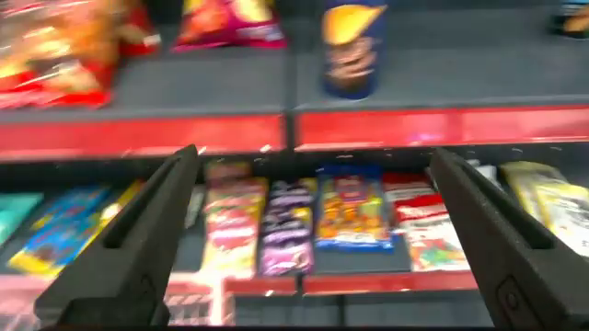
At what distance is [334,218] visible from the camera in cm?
67.2

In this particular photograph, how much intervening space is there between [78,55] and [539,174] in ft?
3.24

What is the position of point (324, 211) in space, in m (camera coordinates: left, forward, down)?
(-0.069, 0.683, 0.091)

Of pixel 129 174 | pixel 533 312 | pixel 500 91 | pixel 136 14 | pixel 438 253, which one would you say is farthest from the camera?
pixel 129 174

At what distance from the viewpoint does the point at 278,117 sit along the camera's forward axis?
0.32 meters

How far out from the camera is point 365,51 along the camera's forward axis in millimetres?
287

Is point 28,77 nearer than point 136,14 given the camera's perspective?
Yes

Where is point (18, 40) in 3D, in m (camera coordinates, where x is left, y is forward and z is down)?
(0.330, 0.355, -0.158)

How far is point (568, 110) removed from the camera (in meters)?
0.31

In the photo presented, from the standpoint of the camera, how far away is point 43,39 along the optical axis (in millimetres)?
350

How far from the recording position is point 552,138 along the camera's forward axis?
12.50 inches

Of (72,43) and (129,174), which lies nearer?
(72,43)

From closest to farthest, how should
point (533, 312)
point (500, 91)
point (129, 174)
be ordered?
point (533, 312), point (500, 91), point (129, 174)

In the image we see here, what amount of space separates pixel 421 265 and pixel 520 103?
1.341ft

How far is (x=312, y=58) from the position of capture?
0.41 m

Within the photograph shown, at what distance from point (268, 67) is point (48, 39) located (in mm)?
261

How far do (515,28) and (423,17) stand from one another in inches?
5.32

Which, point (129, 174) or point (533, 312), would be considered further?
point (129, 174)

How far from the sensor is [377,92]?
335 millimetres

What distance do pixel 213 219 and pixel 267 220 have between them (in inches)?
4.88

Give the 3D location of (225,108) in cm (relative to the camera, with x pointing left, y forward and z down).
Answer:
(7.6, 32.9, -7.0)

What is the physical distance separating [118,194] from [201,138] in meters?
0.58

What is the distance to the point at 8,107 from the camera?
35.8cm
